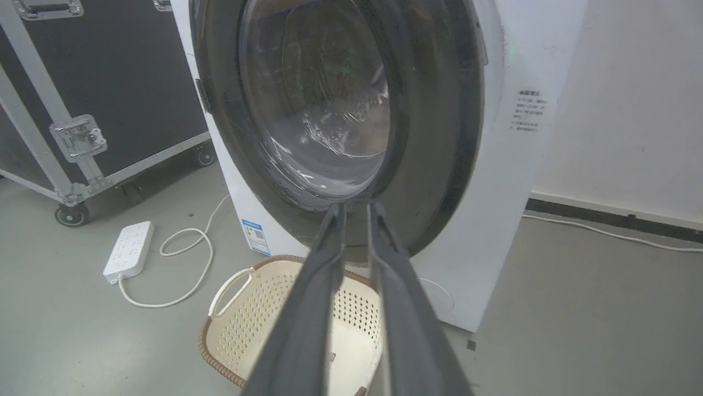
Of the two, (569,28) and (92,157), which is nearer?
(569,28)

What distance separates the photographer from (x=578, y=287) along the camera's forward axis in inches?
25.18

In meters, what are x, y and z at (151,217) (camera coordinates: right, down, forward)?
(-0.757, 0.082, 1.010)

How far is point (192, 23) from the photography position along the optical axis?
420 millimetres

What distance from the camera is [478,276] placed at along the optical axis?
457mm

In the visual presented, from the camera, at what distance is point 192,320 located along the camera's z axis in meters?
0.630

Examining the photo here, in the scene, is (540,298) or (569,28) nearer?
(569,28)

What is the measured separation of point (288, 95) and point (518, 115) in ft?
1.191

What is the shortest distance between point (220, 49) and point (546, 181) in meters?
0.950

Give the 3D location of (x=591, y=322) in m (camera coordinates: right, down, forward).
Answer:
(0.534, 0.279, 0.566)

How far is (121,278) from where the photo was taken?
743 mm

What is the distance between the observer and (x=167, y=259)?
810 mm

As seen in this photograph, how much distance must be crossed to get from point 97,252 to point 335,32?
3.388 ft

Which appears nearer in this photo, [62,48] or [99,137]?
[62,48]

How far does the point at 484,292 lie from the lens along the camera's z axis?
1.541 feet

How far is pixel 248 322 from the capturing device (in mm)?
550

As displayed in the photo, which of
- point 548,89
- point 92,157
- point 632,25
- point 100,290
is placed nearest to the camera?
point 548,89

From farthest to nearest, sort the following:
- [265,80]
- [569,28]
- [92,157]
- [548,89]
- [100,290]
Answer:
[92,157], [100,290], [265,80], [548,89], [569,28]

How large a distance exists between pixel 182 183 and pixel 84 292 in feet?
2.012

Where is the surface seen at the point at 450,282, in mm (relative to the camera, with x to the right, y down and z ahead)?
(187, 161, 495)

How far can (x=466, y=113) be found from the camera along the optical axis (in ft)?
0.759

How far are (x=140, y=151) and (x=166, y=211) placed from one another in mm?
249

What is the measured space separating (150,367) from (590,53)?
1.247 m
